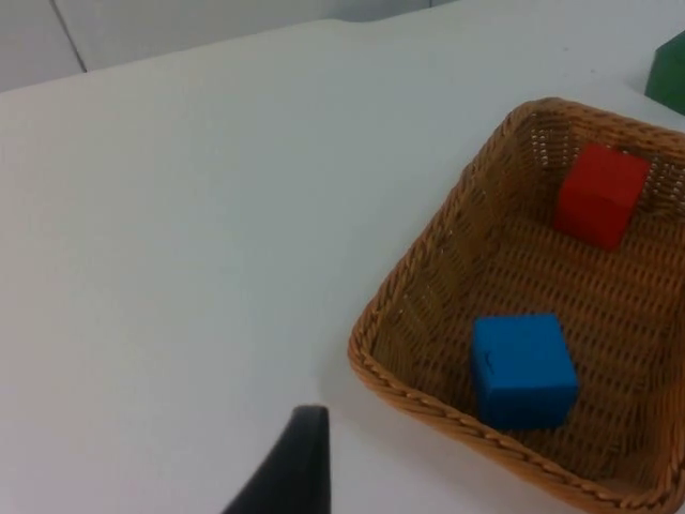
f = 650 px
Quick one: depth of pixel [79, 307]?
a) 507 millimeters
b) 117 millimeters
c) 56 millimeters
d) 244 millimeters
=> a)
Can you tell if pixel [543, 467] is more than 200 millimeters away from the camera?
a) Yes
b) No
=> a)
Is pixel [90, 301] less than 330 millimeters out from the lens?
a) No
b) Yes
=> a)
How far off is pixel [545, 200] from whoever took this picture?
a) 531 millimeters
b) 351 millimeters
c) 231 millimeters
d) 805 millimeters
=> a)
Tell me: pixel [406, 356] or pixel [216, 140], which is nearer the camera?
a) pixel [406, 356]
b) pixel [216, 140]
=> a)
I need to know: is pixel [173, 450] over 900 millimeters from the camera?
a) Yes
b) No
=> b)
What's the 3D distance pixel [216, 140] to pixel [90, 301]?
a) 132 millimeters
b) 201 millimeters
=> b)
